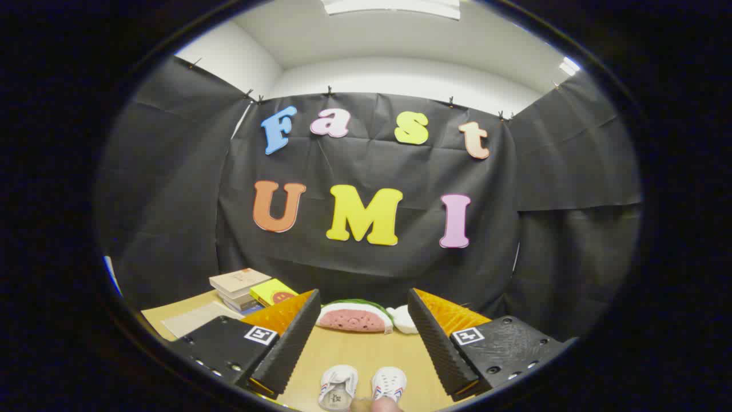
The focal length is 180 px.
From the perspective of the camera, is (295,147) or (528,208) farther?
(295,147)

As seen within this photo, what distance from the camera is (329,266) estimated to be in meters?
0.87

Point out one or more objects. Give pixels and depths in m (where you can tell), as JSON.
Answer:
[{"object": "yellow box", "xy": [273, 292], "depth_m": 0.600}, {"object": "watermelon-slice toy", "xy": [354, 317], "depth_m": 0.538}, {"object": "table", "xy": [366, 355]}]

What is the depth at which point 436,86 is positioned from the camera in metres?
0.97

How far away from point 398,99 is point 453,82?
57.1cm

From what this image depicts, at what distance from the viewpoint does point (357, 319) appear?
536 millimetres

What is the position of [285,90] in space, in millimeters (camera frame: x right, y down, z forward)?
(-700, -1106, 1058)

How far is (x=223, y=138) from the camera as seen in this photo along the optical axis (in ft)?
2.70

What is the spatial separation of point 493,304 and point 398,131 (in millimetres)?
1299

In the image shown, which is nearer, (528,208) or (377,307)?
(377,307)

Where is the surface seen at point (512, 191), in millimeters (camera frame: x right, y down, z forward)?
(808, -111, 821)

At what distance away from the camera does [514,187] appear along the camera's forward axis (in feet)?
2.69

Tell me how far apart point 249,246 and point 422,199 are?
1.01 meters

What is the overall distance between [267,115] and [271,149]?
1.236ft

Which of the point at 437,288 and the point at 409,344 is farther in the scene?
the point at 437,288

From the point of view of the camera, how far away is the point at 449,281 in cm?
83.5

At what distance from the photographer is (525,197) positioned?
2.427ft

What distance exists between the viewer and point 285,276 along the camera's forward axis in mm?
863
